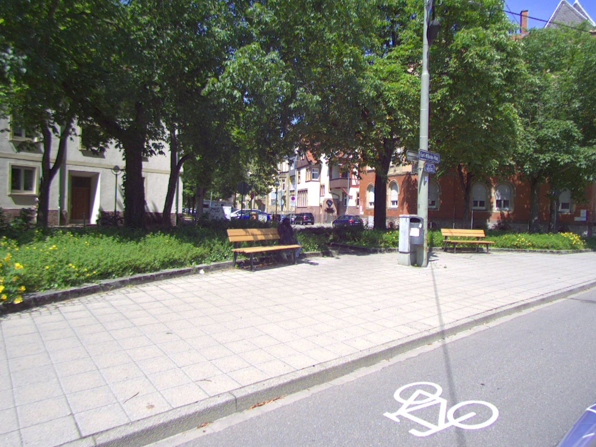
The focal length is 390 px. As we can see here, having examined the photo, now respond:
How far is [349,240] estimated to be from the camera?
15.3 meters

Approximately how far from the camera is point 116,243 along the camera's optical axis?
7.66 meters

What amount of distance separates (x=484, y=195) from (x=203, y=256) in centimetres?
3346

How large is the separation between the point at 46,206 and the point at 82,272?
21.2 m

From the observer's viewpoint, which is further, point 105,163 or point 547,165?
point 105,163

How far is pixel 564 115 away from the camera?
20.3m

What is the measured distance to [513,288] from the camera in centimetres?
797

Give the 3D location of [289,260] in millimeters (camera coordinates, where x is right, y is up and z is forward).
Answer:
(-223, -892, 9649)

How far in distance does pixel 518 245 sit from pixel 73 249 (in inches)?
628

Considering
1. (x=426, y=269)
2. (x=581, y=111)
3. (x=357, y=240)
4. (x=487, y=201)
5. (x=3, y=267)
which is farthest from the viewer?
(x=487, y=201)

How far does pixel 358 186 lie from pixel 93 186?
37004 mm

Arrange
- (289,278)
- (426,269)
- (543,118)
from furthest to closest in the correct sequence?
(543,118), (426,269), (289,278)

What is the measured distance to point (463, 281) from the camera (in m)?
8.44

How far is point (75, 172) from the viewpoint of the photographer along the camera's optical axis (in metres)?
24.7

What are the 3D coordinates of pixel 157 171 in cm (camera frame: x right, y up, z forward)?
(-1027, 368, 2804)

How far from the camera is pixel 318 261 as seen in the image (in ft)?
32.3

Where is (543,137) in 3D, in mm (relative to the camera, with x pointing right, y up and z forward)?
(11994, 4065, 19271)

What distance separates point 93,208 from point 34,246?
21072 mm

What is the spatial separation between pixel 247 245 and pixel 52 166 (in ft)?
53.2

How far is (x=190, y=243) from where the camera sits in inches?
321

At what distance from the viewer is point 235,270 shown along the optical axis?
797 cm

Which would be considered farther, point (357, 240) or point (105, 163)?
point (105, 163)

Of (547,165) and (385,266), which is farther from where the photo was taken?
(547,165)
